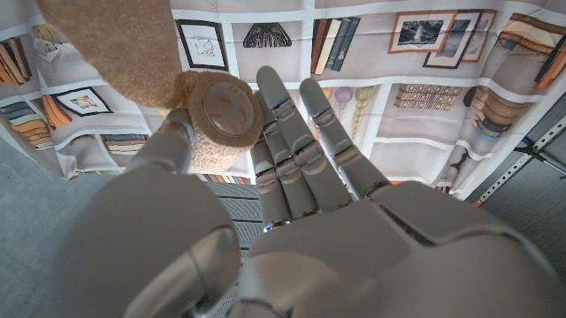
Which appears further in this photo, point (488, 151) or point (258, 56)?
point (488, 151)

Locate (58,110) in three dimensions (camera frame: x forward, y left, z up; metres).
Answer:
(0.579, 0.646, 0.143)

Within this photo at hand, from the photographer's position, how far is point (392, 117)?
21.97 inches

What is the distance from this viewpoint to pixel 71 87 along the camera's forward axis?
0.537 meters

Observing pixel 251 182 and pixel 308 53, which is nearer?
pixel 308 53

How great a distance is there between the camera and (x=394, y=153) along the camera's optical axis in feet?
2.071

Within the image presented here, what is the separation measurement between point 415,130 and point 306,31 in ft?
1.329

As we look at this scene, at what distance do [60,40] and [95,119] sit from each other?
23.5 centimetres

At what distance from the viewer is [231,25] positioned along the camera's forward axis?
0.449 metres

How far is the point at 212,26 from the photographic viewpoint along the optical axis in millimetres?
454

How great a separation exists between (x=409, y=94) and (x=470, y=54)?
0.133 m

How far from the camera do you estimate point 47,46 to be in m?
0.478

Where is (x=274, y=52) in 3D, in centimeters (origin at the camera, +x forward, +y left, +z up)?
(48.0, 1.1, 24.9)

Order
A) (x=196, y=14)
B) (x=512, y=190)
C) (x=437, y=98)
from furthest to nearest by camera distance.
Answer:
(x=512, y=190) > (x=437, y=98) > (x=196, y=14)

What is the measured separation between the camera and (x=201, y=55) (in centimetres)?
49.5

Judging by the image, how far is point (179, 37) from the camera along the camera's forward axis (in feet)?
1.558

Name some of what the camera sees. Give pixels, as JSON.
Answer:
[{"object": "tan wrap roll", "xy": [218, 119]}]

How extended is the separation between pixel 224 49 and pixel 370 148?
19.52 inches
